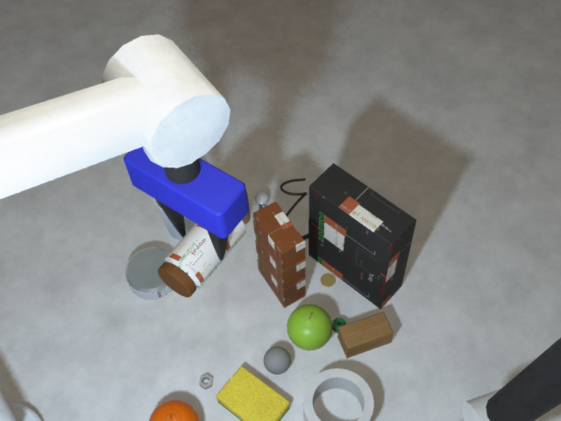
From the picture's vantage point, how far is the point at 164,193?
933 mm

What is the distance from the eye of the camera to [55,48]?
63.24 inches

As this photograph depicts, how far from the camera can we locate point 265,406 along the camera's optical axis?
1.15 m

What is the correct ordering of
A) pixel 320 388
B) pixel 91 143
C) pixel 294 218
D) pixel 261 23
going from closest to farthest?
pixel 91 143
pixel 320 388
pixel 294 218
pixel 261 23

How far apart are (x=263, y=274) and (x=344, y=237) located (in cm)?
18.1

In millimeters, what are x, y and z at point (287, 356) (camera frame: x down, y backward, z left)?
(225, -1182, -11)

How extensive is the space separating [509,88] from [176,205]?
0.85 m

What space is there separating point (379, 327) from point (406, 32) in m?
0.69

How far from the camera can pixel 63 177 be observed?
1423 millimetres

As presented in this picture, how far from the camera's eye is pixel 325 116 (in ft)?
4.87

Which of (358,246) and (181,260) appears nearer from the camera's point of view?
(181,260)

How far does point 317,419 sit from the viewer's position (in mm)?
1113

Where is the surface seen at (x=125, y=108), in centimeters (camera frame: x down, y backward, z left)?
(-10.0, -75.3, 15.2)

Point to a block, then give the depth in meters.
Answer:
(365, 334), 1.190 meters

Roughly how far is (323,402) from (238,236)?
0.30m

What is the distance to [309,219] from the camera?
122.0 centimetres

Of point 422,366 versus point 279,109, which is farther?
point 279,109

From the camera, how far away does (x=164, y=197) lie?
94.3 cm
